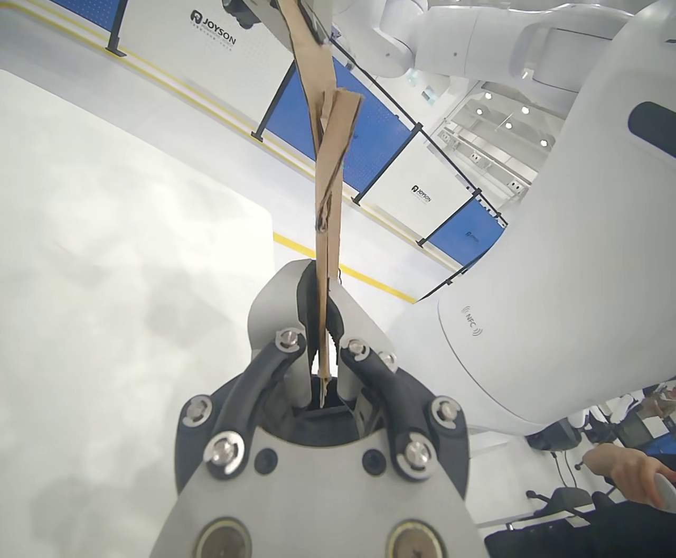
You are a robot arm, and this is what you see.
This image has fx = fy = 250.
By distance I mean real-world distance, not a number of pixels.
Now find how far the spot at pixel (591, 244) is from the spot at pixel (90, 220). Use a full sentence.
As the crow flies, the spot at pixel (90, 220) to the spot at pixel (591, 244) is 557 millimeters.

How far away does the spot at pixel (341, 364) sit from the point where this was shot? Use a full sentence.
From where the picture was taken, the spot at pixel (341, 364) is about 88 millimeters away.

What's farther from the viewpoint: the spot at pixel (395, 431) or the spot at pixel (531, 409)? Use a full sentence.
Seen from the camera, of the spot at pixel (395, 431) and the spot at pixel (531, 409) the further one is the spot at pixel (531, 409).

